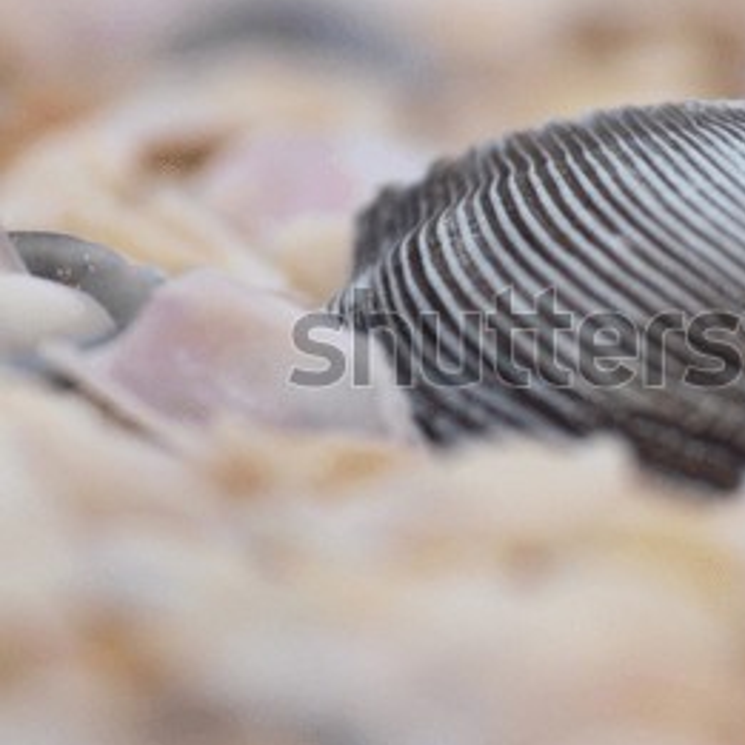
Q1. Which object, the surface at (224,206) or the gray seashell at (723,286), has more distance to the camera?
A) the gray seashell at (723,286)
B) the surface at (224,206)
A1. B

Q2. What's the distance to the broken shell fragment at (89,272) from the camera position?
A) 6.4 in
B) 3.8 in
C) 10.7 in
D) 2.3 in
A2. B

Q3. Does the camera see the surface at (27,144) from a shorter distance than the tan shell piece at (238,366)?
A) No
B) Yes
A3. A

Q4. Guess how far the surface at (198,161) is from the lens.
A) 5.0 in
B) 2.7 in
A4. A

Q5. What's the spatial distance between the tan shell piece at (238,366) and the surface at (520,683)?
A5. 0.8 in

